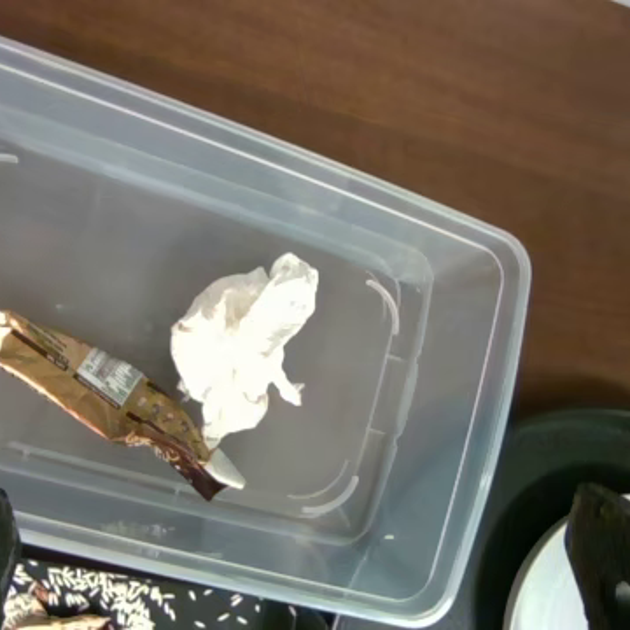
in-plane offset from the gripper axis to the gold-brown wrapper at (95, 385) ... 10.6 cm left and 9.2 cm down
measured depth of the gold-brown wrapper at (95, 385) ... 29.9 cm
